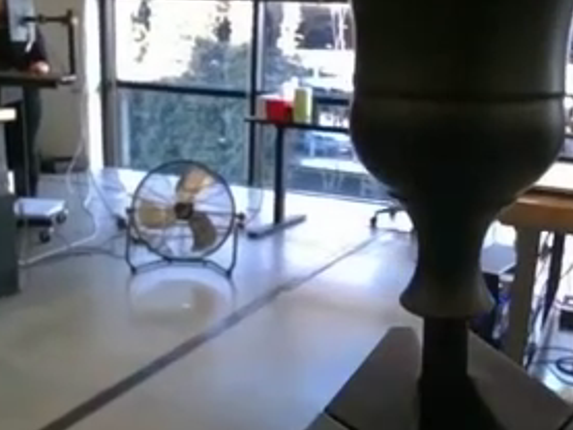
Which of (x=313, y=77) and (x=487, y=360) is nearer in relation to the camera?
(x=487, y=360)

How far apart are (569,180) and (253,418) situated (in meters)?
1.273

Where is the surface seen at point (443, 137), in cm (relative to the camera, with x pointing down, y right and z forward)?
(-0.9, 1.9, 8.0)

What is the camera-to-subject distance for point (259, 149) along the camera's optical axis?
196.24 inches

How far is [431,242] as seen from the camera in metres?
0.087

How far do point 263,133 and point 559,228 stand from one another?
136.72 inches

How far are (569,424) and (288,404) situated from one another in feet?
7.705

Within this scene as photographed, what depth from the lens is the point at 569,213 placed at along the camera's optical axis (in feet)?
5.343

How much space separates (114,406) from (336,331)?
103.0cm

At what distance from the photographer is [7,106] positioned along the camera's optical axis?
146.93 inches

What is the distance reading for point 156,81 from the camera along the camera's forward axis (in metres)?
5.263

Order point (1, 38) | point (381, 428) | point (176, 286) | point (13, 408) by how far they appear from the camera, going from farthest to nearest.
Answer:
point (1, 38) > point (176, 286) > point (13, 408) > point (381, 428)

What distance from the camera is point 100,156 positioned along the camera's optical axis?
5435mm

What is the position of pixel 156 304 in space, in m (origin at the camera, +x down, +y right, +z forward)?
(0.433, -0.609, 3.277)

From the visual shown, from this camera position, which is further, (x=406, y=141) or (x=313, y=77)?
(x=313, y=77)

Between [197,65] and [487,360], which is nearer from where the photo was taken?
[487,360]

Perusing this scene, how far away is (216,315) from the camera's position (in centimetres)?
315.5

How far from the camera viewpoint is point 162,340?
9.463ft

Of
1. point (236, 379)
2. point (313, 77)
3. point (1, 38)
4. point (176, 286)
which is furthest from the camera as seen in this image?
point (313, 77)

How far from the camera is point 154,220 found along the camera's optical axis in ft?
12.882

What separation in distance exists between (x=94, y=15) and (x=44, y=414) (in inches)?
148.78

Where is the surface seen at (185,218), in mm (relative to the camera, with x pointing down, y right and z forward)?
(22, -554, 3864)

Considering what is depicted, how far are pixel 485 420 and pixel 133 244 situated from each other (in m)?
4.243
